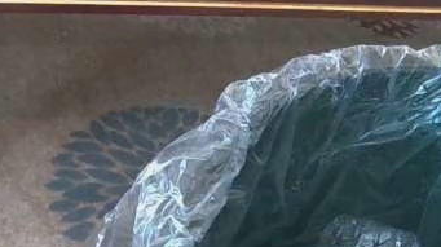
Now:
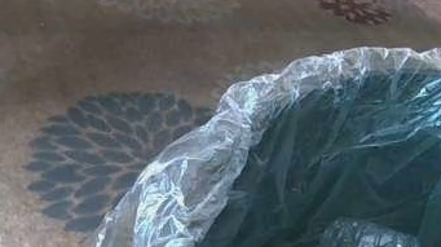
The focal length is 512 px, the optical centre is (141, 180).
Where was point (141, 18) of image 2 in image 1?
[164, 28]
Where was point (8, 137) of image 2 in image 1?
[29, 153]
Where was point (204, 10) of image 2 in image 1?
[228, 21]
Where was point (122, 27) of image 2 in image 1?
[144, 38]
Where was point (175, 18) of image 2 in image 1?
[198, 29]
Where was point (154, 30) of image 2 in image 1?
[177, 41]
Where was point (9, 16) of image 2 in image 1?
[31, 25]
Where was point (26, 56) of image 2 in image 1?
[48, 67]
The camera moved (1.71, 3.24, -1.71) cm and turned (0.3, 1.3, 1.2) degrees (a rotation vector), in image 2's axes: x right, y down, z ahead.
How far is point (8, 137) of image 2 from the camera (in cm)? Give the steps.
Match in image 1: (29, 153)
Lens distortion: small
Corrected for the turn = (29, 153) rotated by (-0.3, -1.3, -1.2) degrees = (16, 158)
Parallax in y = 158 - 137 = 21 px
Pixels from centre = 158 - 180 = -22 px
Depth = (focal length × move down - pixels from centre × move ahead) / parallax = (512 × 3.24 - (-22) × (-1.71)) / 21 = (1658.88 - 37.62) / 21 = 1621.26 / 21 = 77.2 cm
